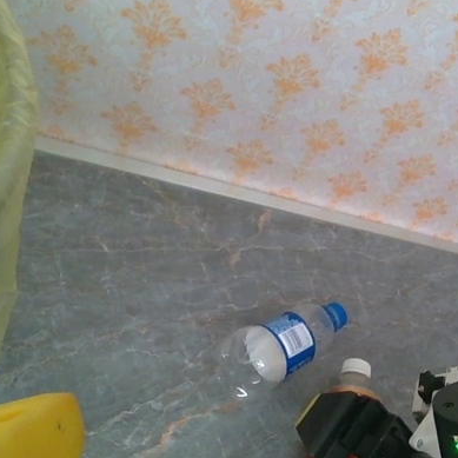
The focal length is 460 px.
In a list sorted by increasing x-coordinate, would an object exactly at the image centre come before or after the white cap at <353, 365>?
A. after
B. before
B. before
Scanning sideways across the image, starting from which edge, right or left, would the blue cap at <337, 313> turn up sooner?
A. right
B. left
A. right
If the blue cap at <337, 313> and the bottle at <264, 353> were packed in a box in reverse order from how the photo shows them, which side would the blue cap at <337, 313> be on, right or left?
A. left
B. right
A. left
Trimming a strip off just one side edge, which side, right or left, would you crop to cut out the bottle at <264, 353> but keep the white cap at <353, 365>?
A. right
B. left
B. left
